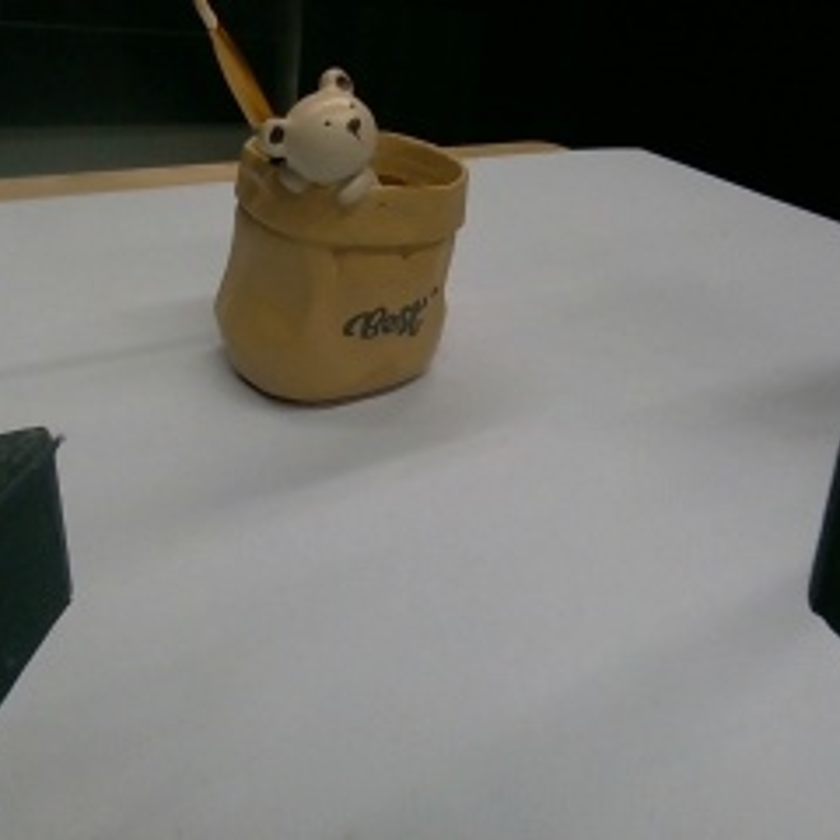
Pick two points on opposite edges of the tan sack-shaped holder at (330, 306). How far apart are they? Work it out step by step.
Physical size ≈ 7.3 cm
Edge pixels: (232, 247), (442, 284)
Apparent size = √((442 - 232)² + (284 - 247)²) = 213 px
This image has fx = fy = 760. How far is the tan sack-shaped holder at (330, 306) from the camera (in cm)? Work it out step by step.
Depth = focal length · physical size / apparent size = 760 · 7.3 / 213 = 26.0 cm
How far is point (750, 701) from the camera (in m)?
0.183
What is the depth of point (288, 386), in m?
0.258
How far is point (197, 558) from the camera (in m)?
0.200
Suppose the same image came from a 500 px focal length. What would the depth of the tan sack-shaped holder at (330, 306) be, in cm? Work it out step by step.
Depth = focal length · physical size / apparent size = 500 · 7.3 / 213 = 17.1 cm
